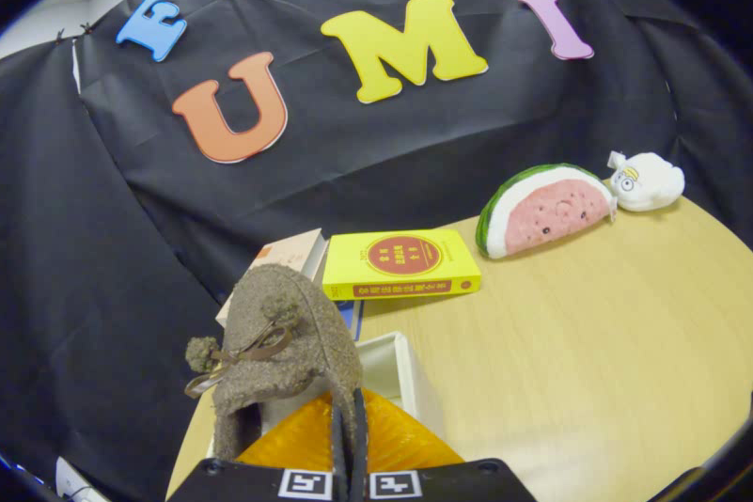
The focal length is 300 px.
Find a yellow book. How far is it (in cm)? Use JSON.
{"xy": [387, 264], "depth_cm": 51.2}
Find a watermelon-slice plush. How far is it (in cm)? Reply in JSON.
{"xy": [555, 198], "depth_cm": 45.8}
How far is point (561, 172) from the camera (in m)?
0.46
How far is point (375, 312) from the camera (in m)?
0.55
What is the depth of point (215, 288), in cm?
98.6
